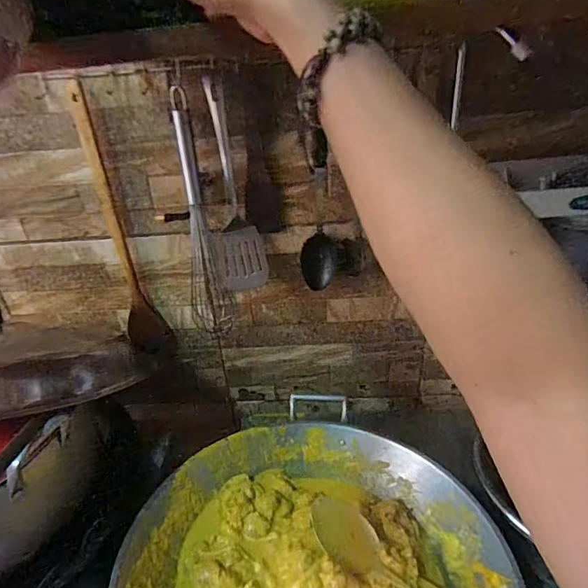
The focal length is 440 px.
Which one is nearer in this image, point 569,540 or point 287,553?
point 569,540

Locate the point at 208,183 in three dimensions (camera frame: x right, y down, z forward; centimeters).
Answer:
(-13.3, -16.9, 67.3)

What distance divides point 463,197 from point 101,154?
0.610 metres

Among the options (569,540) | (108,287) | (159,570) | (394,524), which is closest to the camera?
(569,540)

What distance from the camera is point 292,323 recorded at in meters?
0.820

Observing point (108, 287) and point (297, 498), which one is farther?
point (108, 287)

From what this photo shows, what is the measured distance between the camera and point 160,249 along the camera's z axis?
0.734 metres

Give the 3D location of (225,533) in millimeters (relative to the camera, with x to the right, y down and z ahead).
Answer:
(-95, 325, 574)

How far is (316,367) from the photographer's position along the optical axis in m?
0.880

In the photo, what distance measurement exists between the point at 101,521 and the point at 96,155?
0.593m

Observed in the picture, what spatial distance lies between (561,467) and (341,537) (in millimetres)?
449

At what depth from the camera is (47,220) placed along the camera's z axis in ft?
2.346

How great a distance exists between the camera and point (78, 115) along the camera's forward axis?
0.602 metres

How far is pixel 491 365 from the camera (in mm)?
199

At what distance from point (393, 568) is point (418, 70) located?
61.7cm

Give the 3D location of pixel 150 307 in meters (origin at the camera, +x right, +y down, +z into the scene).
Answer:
(-0.267, 0.026, 0.795)

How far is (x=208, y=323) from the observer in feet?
2.622

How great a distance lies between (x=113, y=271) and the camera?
76.1 centimetres

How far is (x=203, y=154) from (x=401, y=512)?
58.7 cm

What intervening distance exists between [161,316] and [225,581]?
46.0cm

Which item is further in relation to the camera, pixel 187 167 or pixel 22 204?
pixel 22 204

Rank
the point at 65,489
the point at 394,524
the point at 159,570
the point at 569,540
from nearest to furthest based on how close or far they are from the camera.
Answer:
the point at 569,540
the point at 159,570
the point at 394,524
the point at 65,489

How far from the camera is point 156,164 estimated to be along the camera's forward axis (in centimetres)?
66.5
